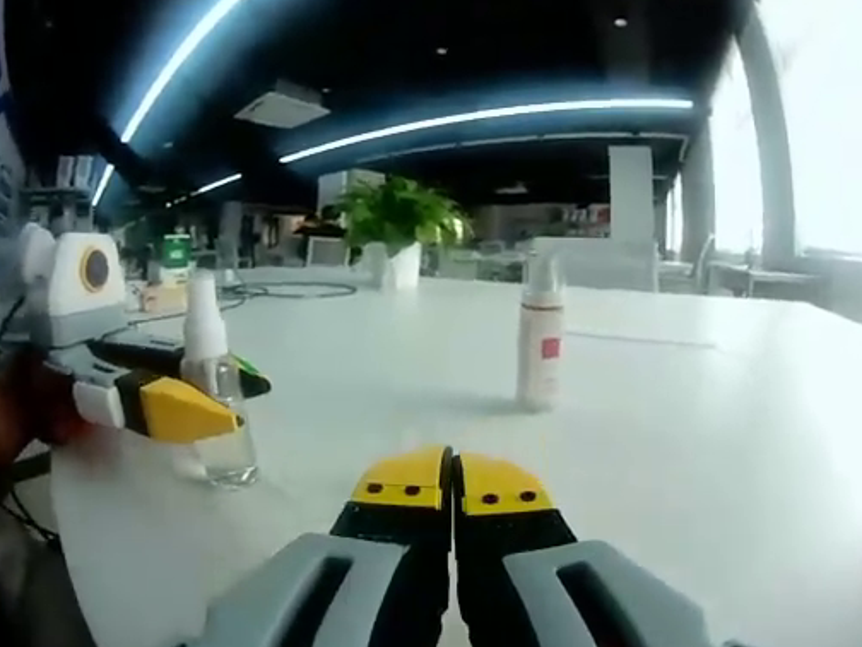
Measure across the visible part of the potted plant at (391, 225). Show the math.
Physical size: about 25.8 cm
Edge pixels: (362, 257), (427, 188)
Size in pixels = sqrt((427 - 362)^2 + (257 - 188)^2) = 95 px
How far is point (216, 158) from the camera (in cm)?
409.9
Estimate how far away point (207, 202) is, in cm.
422.6
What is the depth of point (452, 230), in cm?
101.8
